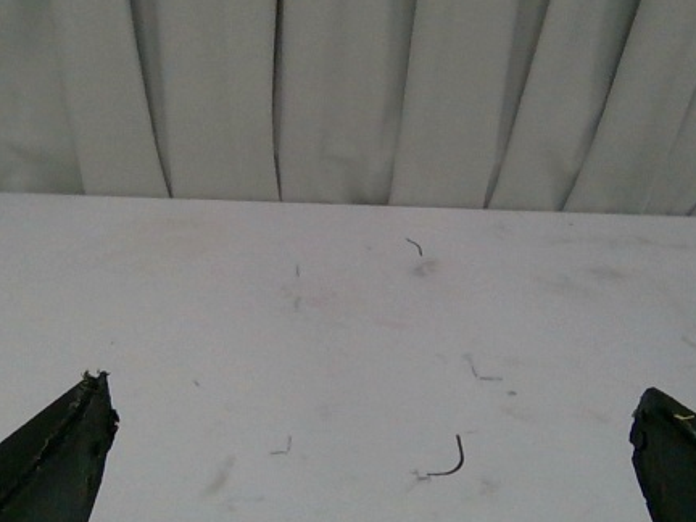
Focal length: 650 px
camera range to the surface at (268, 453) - 16.4 in
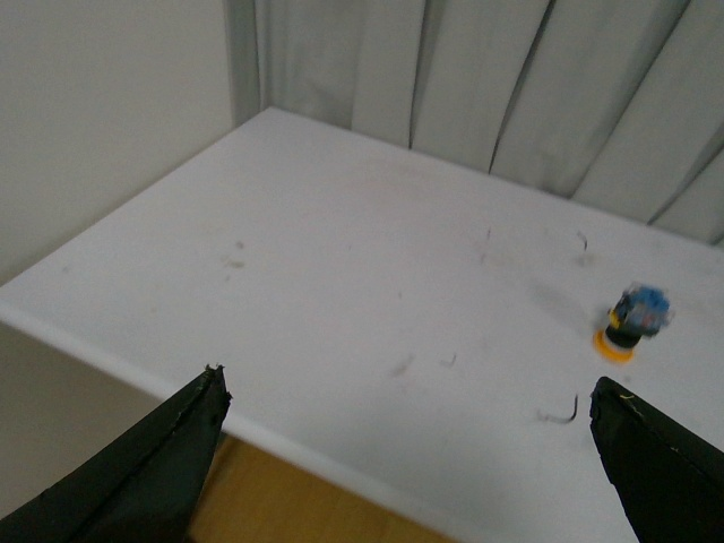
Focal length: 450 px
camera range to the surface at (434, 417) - 14.6 in
